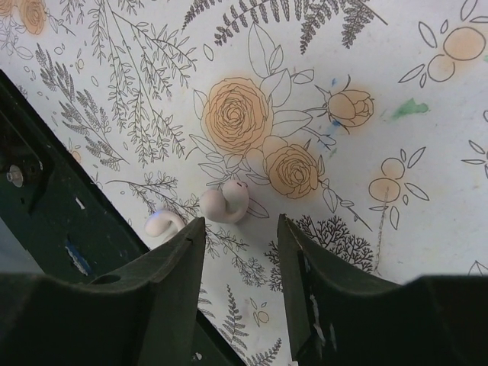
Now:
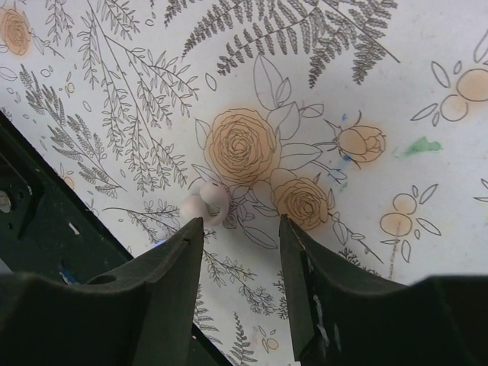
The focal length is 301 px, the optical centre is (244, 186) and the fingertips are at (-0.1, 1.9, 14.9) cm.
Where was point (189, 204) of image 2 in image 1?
[186, 175]
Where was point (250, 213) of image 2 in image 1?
[243, 182]
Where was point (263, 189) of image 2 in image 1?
[256, 157]
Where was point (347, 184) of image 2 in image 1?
[336, 150]
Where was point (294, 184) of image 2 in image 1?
[285, 151]
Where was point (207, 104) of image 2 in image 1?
[205, 74]
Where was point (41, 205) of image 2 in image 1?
[51, 181]
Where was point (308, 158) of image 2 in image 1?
[299, 124]
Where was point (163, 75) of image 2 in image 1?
[164, 47]
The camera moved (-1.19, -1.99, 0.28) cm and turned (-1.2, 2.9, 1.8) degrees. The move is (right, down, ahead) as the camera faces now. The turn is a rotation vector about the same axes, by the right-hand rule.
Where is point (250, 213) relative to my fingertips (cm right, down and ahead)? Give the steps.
In image 1: (243, 182)
Lens distortion: small
With the camera's turn undone = (243, 182) rotated by (1.2, -2.9, -1.8) degrees = (228, 176)
Parallax in y = 176 − 213 = -37 px
Pixels from centre = 176 − 186 = -10 px
Depth = (focal length × move down − pixels from centre × move ahead) ÷ parallax = (301 × (-1.99) − (-10) × 0.28) ÷ (-37) = (-598.99 − (-2.8)) ÷ (-37) = -596.19 ÷ (-37) = 16.1 cm
Right of the camera = (x − centre x) × depth ÷ focal length = (250 − 244) × 16.1 ÷ 301 = 0.3 cm
Down from the camera = (y − centre y) × depth ÷ focal length = (213 − 186) × 16.1 ÷ 301 = 1.4 cm
Offset = (right, down, depth) − fingertips = (0.3, 1.4, 16.1) − (-0.1, 1.9, 14.9) = (0.4, -0.5, 1.2) cm
If I closed now, would that point be between the fingertips? maybe
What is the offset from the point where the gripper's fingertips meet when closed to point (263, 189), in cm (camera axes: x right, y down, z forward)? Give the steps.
In image 1: (256, 157)
Lens distortion: small
With the camera's turn undone = (256, 157) rotated by (1.2, -2.9, -1.8) degrees = (240, 151)
Parallax in y = 151 − 189 = -38 px
Pixels from centre = 151 − 186 = -35 px
Depth = (focal length × move down − pixels from centre × move ahead) ÷ parallax = (301 × (-1.99) − (-35) × 0.28) ÷ (-38) = (-598.99 − (-9.8)) ÷ (-38) = -589.19 ÷ (-38) = 15.5 cm
Right of the camera = (x − centre x) × depth ÷ focal length = (263 − 244) × 15.5 ÷ 301 = 1.0 cm
Down from the camera = (y − centre y) × depth ÷ focal length = (189 − 186) × 15.5 ÷ 301 = 0.2 cm
Offset = (right, down, depth) − fingertips = (1.0, 0.2, 15.5) − (-0.1, 1.9, 14.9) = (1.1, -1.7, 0.6) cm
If I closed now, would that point be between the fingertips? no
